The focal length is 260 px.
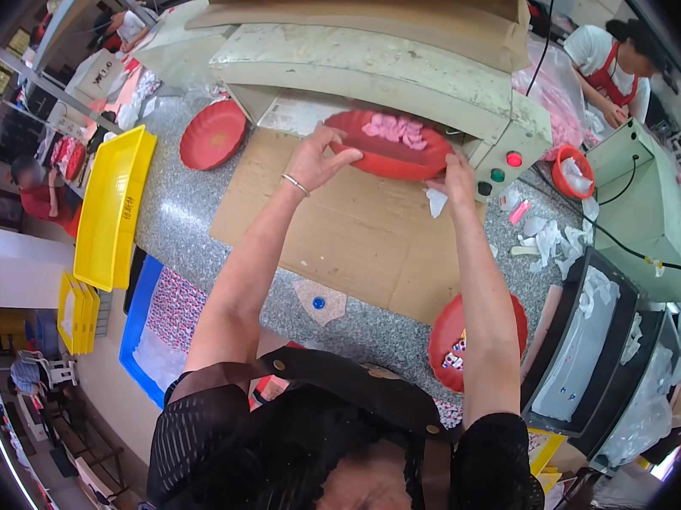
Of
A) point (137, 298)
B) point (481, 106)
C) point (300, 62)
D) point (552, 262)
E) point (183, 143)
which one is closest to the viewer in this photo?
point (481, 106)

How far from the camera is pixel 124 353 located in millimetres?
841

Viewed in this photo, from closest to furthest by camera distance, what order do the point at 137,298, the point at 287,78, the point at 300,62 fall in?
the point at 300,62
the point at 287,78
the point at 137,298

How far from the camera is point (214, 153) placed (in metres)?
0.68

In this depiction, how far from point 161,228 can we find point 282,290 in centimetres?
47.7

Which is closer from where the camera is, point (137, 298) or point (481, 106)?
point (481, 106)

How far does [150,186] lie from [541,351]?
129.3cm

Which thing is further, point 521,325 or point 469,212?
point 521,325

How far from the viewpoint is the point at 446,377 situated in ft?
1.60

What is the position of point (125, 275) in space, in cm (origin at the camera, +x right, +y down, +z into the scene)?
(-76.1, 7.7, 69.8)

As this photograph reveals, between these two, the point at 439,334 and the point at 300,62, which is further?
the point at 439,334

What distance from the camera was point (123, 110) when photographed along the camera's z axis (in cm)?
68.2

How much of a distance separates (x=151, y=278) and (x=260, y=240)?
0.87m

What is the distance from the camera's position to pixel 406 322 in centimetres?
56.3

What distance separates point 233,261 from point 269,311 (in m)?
0.32

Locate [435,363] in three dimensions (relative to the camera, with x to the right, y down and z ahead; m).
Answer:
(0.205, 0.233, 0.504)

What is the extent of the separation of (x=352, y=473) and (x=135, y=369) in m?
1.26

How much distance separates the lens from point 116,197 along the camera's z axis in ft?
2.69

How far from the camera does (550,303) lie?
50.1cm

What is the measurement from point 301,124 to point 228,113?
290mm

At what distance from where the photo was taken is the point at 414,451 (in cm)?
18.4

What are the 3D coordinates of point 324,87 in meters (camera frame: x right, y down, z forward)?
(-0.027, -0.298, 0.397)

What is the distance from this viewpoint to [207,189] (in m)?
0.68
